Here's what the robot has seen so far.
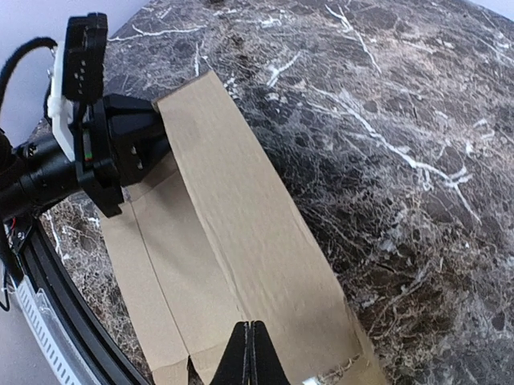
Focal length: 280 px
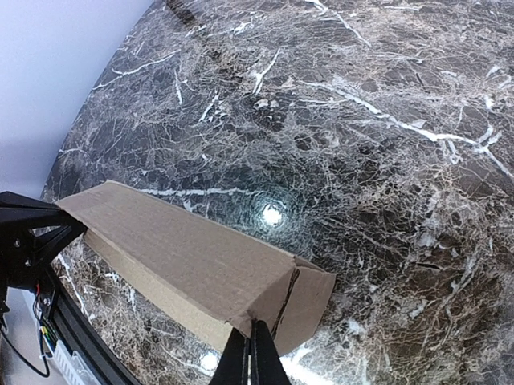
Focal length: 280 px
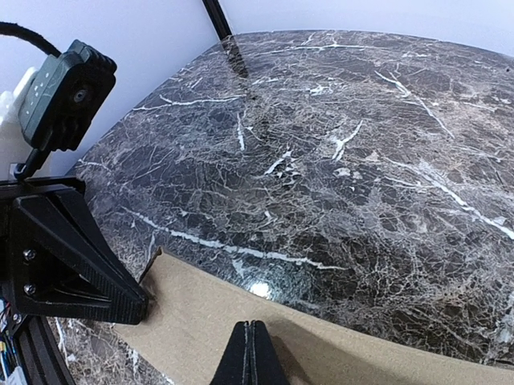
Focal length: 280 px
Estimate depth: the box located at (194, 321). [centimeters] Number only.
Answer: 10.7
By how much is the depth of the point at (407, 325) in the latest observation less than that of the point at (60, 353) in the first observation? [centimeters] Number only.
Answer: 10.4
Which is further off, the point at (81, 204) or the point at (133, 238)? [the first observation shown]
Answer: point at (81, 204)
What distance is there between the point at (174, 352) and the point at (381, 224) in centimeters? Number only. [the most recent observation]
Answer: 18.0
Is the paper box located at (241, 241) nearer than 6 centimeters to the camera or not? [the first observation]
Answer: Nope
